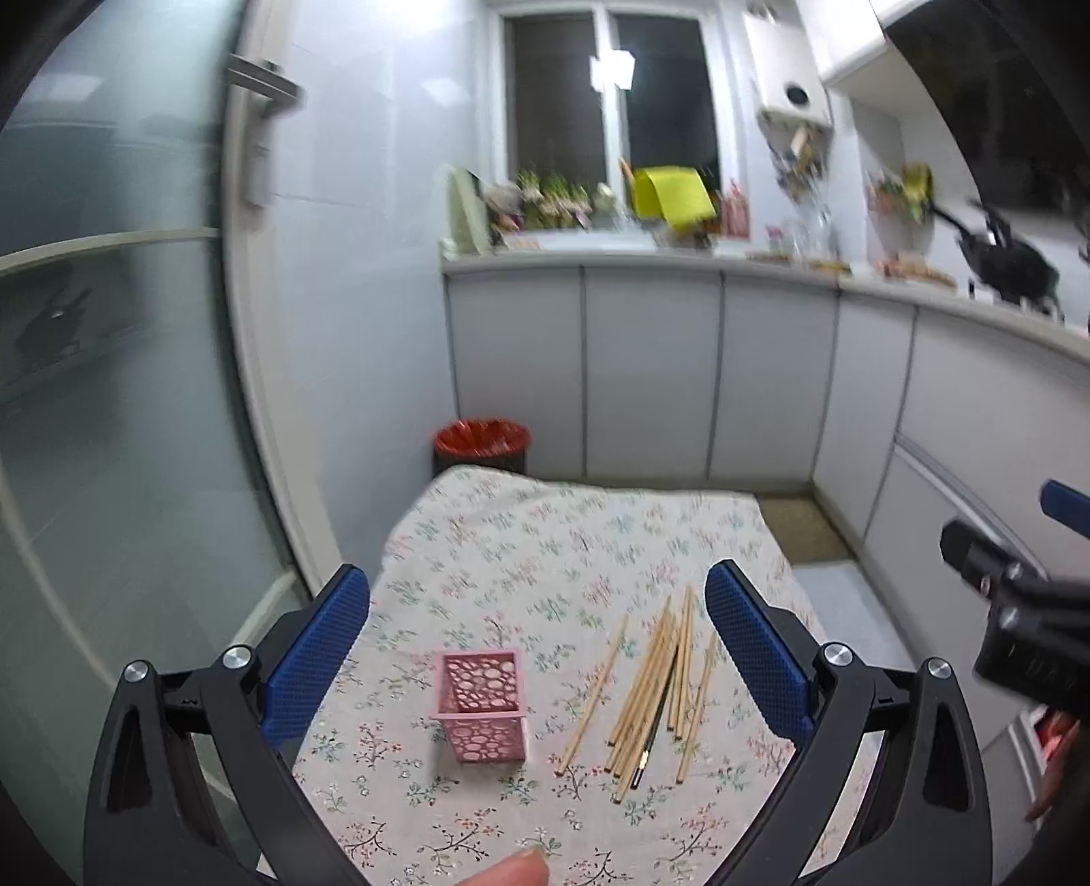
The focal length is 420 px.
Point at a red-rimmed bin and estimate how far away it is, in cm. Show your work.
Position in the image: (475, 441)
Opposite edges: (433, 448), (529, 445)
Size in pixels = √((529 − 433)² + (448 − 445)²) = 96 px
Physical size ≈ 24.7 cm
Distance from the camera = focal length × physical size / size in pixels = 420 × 24.7 / 96 = 108.1 cm
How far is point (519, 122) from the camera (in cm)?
145.2
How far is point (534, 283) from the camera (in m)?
1.111
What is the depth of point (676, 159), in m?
1.437
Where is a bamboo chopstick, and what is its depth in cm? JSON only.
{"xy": [607, 666], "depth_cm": 43.2}
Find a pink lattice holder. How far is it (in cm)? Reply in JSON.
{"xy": [494, 724], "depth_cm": 29.7}
